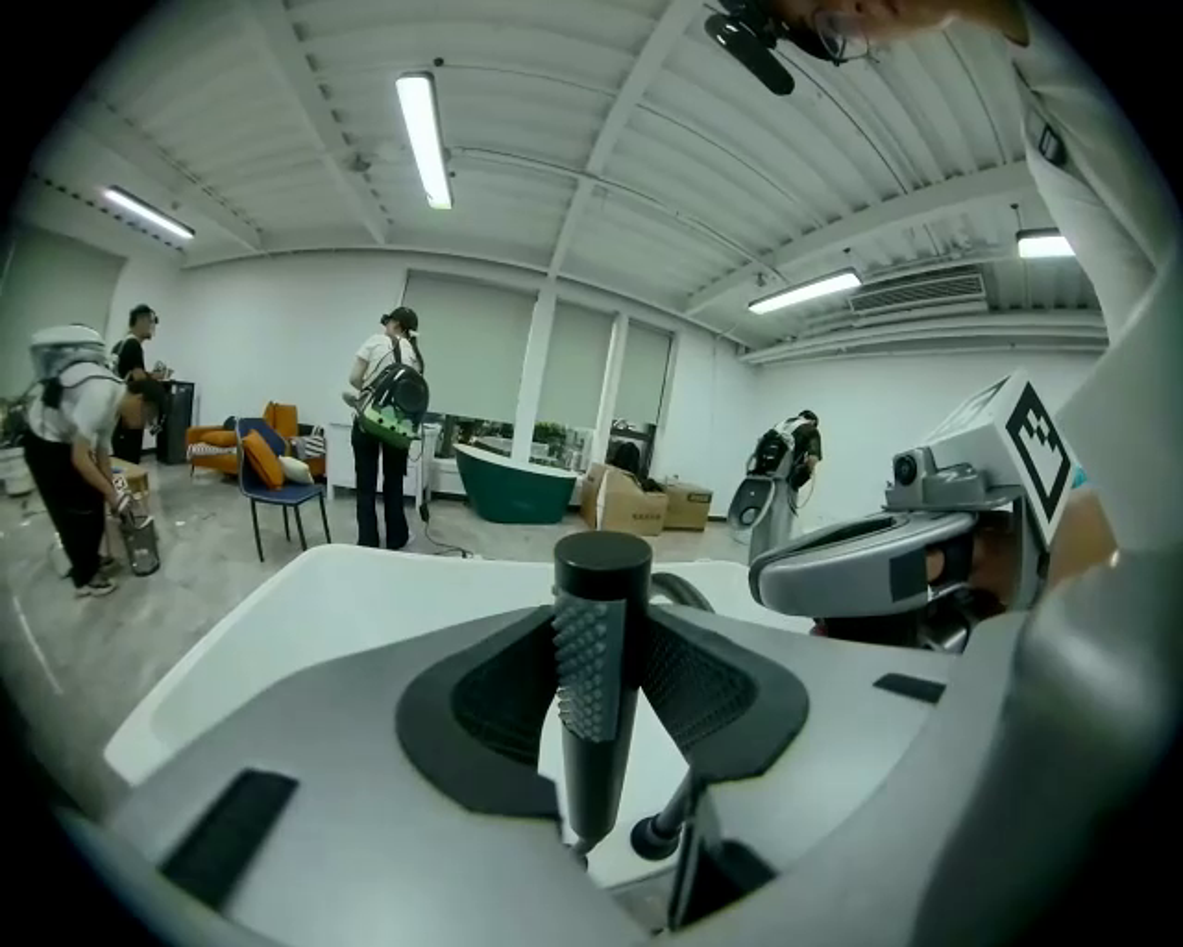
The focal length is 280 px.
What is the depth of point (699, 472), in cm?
372.1
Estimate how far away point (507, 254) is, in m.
2.345
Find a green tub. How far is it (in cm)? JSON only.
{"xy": [507, 491], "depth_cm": 232.5}
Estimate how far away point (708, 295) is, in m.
2.573
